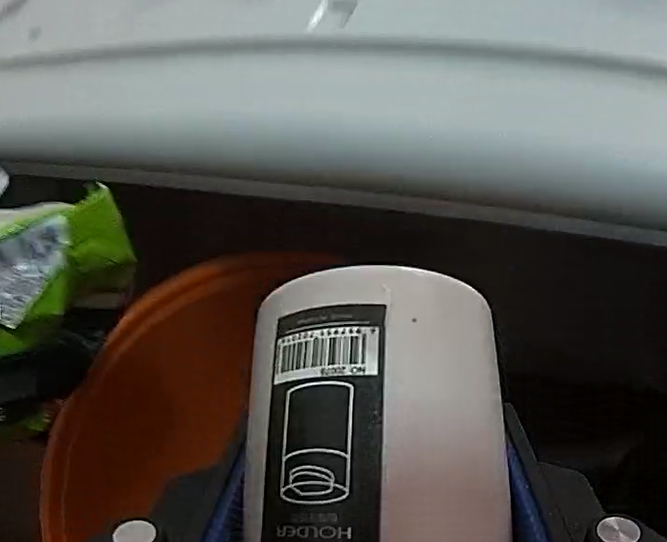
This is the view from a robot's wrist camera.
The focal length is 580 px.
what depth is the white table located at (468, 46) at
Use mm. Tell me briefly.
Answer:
Somewhere near 221 millimeters.
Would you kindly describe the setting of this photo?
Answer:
It shows a dark area beside the edge of a white surface.
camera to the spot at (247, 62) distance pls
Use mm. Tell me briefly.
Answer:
The depth is 251 millimeters.
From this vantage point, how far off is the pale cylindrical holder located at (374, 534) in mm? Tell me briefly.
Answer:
The camera is 75 millimeters from the pale cylindrical holder located at (374, 534).
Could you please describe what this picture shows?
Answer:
A gripper holds a pale cylindrical item with a black barcode label above an orange round container, with a green packet to the left and a white surface at the top.
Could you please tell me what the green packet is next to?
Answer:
An orange round container
